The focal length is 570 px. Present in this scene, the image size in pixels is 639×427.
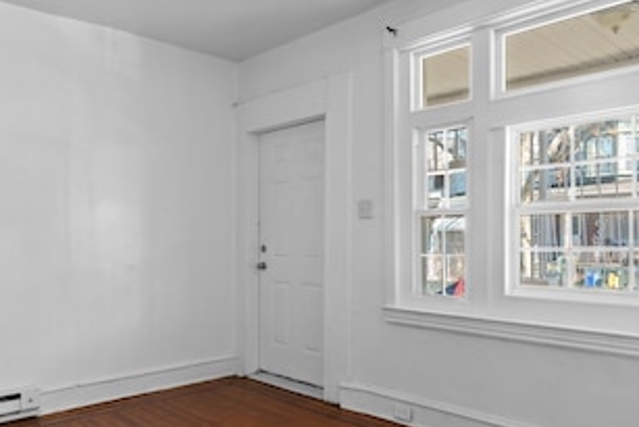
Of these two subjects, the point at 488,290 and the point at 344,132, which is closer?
the point at 488,290

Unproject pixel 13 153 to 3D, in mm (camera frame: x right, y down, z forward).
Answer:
(-2086, -403, 3755)

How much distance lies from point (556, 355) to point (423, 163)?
144 cm

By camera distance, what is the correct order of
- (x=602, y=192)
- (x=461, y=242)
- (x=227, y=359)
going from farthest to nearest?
(x=227, y=359) > (x=461, y=242) > (x=602, y=192)

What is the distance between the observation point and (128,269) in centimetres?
432

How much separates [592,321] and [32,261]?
11.4 ft

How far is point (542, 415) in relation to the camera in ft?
10.3

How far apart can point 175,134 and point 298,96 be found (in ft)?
3.49

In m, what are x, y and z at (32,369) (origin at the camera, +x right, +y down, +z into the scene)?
(-1.99, 1.08, 3.75)

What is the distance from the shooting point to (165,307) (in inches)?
179

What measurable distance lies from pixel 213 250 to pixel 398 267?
5.90ft

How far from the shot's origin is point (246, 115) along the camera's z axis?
16.4 ft

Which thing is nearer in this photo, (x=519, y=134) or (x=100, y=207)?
(x=519, y=134)

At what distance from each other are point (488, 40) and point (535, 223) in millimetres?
1108

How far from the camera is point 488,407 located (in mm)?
3336

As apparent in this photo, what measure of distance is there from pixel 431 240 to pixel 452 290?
0.35 m

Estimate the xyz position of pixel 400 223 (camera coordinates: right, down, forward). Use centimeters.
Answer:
(53, 8, 386)

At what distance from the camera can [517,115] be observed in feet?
10.9

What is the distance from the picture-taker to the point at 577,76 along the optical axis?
316 centimetres

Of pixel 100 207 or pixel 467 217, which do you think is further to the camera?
pixel 100 207

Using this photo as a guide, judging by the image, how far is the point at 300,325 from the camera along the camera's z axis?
15.2 ft

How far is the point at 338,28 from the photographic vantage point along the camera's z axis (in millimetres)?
4288

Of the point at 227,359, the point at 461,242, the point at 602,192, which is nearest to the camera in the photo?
the point at 602,192
